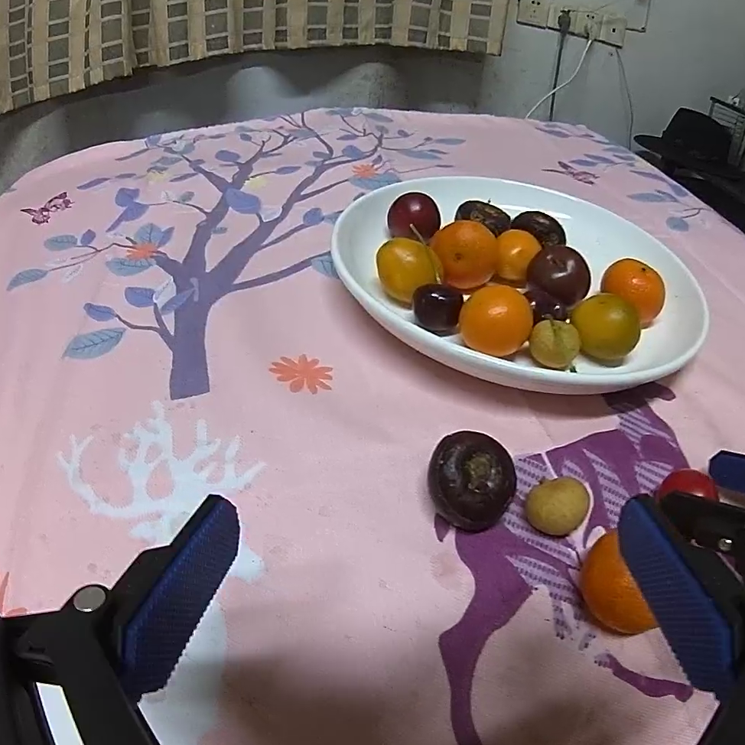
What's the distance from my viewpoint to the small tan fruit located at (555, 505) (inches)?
Somewhere near 6.9 in.

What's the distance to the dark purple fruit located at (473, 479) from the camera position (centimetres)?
Approximately 17.7 cm.

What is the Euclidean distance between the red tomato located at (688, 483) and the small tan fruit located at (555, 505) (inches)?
It's about 2.5 in.

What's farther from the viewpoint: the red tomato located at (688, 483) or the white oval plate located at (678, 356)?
The white oval plate is the more distant one.

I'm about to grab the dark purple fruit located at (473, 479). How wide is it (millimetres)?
The dark purple fruit located at (473, 479): about 36 mm.

